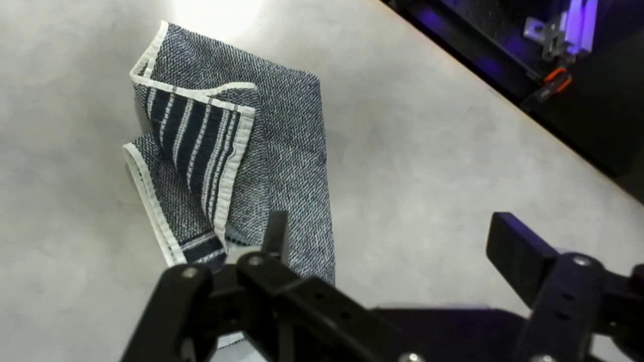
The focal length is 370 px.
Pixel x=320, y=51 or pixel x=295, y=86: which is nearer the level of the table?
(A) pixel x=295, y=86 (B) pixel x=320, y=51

B

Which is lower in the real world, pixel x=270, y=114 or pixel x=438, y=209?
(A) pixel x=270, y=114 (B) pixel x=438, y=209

B

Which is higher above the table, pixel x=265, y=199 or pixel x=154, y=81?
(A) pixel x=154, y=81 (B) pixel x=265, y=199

A

